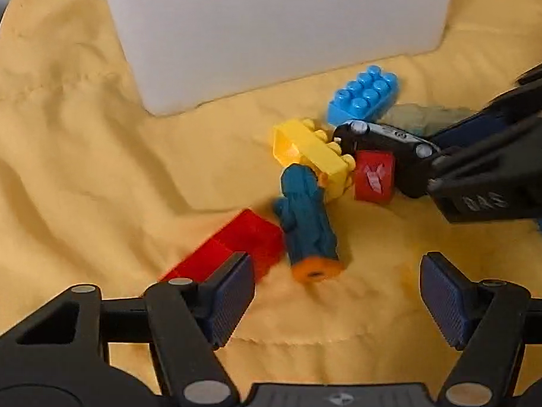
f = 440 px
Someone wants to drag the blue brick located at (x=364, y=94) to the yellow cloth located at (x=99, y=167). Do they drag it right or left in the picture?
Left
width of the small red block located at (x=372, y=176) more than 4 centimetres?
No
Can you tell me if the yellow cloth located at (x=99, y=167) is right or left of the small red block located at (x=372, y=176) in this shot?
Left
